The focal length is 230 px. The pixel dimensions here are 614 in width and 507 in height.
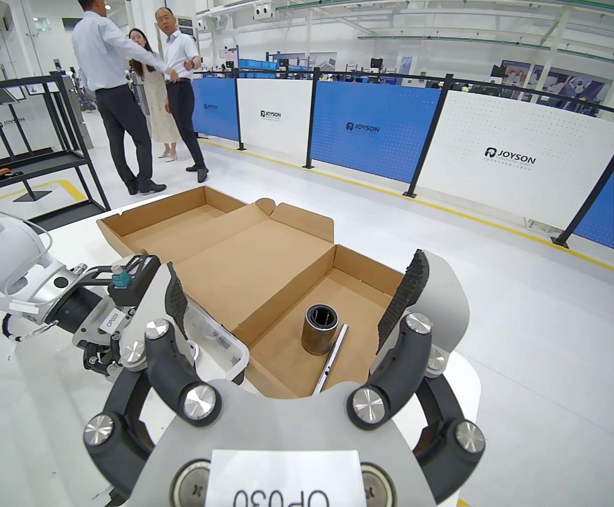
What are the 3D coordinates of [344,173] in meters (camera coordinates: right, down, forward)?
(0.716, -1.000, 3.054)

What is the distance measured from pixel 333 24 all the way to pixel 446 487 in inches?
216.41

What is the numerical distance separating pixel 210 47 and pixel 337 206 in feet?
18.351

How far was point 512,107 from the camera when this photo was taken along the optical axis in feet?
5.874

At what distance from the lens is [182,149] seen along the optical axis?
12.312ft

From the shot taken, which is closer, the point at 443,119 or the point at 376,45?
the point at 443,119

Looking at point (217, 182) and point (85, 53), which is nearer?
point (85, 53)

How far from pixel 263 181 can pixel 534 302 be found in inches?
103.57

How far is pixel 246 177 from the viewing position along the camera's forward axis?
112.53 inches

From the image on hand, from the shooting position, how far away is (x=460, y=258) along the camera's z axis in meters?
1.707

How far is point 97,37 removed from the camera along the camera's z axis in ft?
5.216

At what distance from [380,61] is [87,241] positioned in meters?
4.492

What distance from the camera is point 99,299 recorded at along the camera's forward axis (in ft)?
1.036

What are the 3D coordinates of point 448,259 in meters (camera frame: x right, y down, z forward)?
(1.192, 0.085, 1.686)

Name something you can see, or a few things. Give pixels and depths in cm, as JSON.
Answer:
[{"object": "dark cylinder", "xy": [319, 331], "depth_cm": 33.9}, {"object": "thin metal rod", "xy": [331, 357], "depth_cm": 36.3}]

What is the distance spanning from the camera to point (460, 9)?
2.862 meters

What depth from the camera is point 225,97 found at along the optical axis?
354.0 cm

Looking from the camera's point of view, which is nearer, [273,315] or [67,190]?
[273,315]
